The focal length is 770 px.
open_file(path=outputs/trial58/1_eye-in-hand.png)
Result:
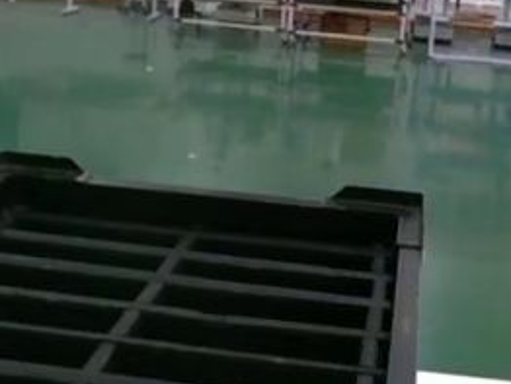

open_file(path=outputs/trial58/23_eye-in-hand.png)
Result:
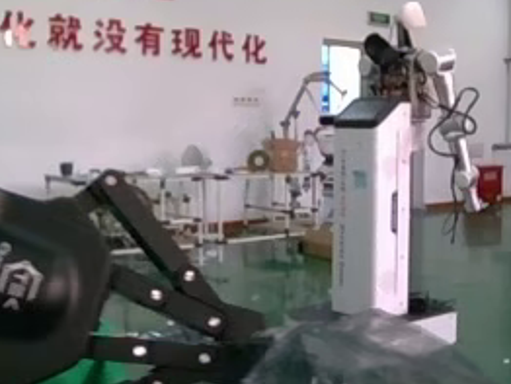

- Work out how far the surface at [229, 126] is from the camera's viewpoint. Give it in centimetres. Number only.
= 663.9
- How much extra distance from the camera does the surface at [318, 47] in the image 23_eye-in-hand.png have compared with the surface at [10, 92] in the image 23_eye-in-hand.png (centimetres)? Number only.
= 124.8
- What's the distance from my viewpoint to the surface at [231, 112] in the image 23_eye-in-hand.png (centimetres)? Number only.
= 664.0
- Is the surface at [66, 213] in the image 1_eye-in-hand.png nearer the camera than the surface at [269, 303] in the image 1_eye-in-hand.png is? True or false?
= false
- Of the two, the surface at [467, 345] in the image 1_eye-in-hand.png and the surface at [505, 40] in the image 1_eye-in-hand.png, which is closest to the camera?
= surface at [467, 345] in the image 1_eye-in-hand.png
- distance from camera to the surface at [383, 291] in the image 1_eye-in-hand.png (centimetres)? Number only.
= 49.3
